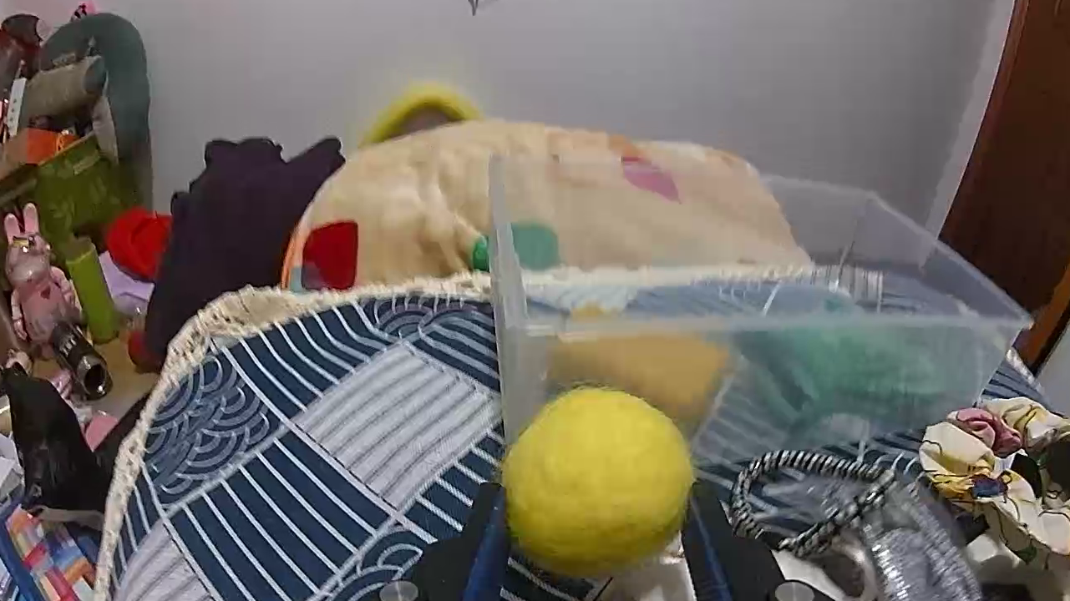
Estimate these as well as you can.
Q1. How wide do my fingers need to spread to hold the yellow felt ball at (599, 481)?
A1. 4.4 centimetres

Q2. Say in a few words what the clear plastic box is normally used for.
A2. Storing or holding small items

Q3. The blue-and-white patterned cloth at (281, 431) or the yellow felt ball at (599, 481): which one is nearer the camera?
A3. the yellow felt ball

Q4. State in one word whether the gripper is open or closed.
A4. Open

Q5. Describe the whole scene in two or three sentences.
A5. A gripper holds a fuzzy yellow ball in front of a clear plastic box, above a blue-and-white patterned cloth with a cream fringe. Behind them are a cream fabric item with colourful patches and a dark piece of fabric against a pale wall. Assorted items, including a pink rabbit figure, clutter the left side, and a patterned scrunchie lies on the right.

